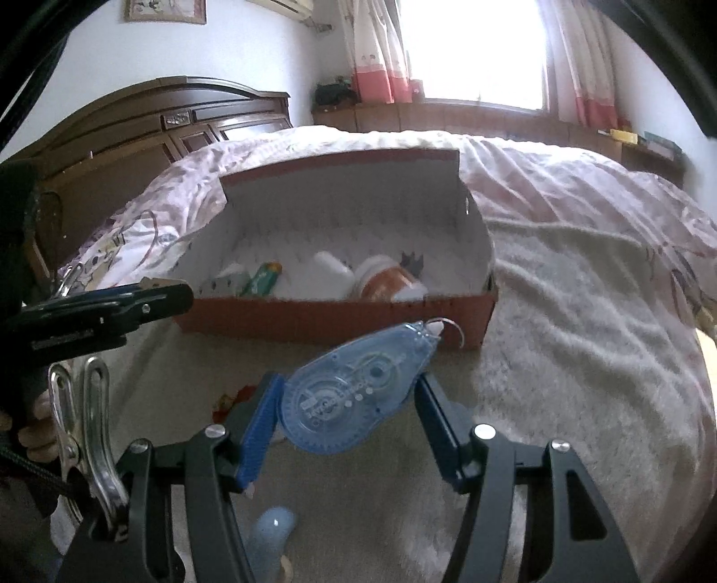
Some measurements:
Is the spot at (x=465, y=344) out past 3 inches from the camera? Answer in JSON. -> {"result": true}
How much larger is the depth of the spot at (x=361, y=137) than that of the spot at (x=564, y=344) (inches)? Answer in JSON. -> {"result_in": 16}
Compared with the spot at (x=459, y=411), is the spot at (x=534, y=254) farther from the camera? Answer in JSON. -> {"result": true}
